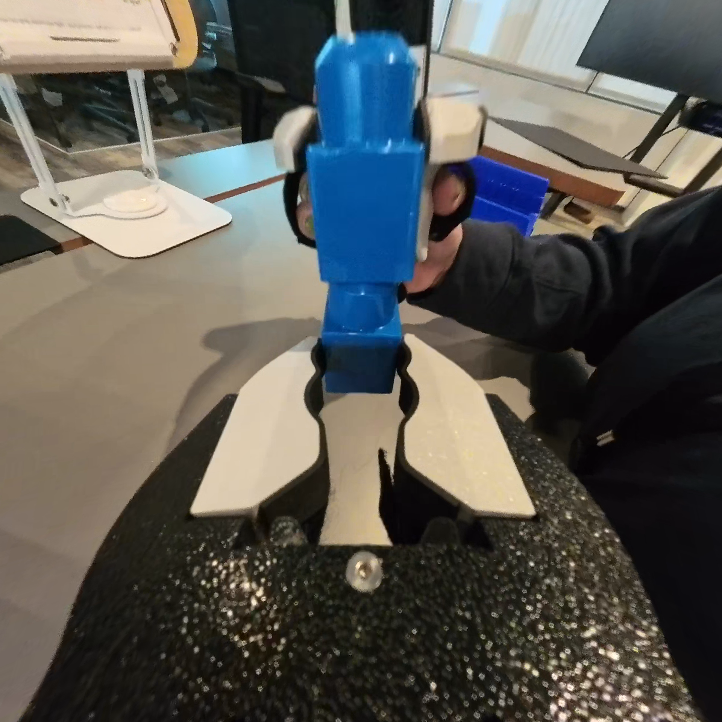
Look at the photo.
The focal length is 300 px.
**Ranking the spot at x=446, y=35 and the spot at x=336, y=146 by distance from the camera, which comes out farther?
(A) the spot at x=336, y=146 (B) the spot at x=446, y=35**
B

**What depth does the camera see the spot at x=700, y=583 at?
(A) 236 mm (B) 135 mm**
B

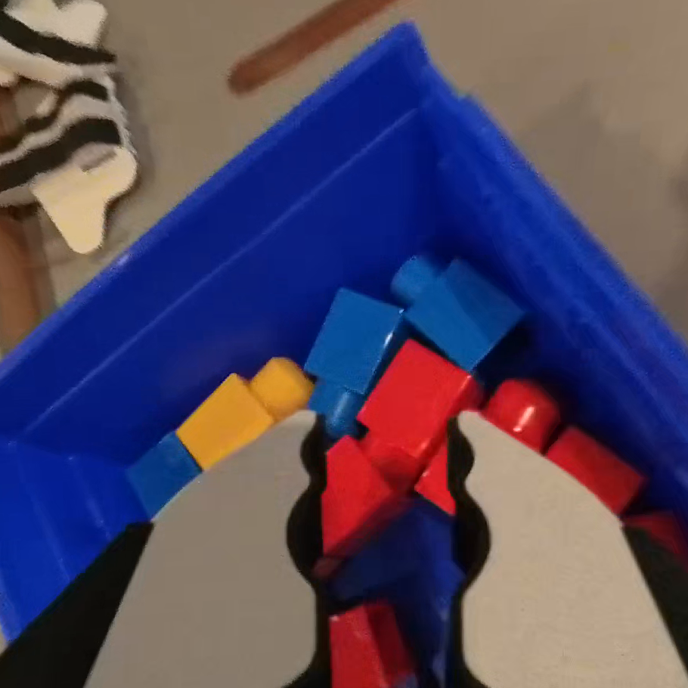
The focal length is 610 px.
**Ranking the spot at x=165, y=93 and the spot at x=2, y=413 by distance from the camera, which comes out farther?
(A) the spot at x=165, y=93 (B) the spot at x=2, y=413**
A

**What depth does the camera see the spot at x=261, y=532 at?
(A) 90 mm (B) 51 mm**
A

